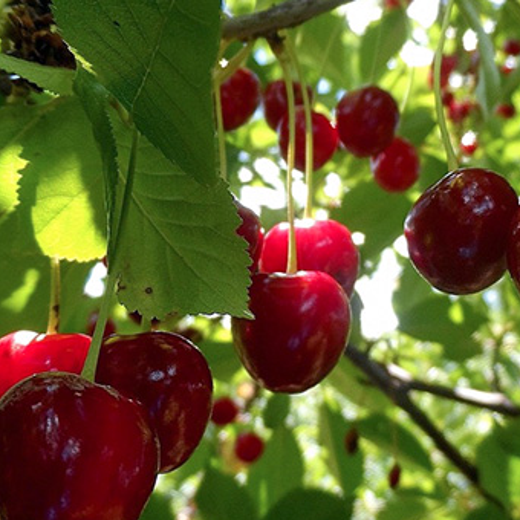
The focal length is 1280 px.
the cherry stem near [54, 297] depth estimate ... 0.295 meters.
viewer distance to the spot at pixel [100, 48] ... 0.236 meters.
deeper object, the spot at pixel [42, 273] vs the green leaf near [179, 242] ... The spot at pixel [42, 273].
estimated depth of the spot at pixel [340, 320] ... 0.278 meters.
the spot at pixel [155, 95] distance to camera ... 0.241 meters.
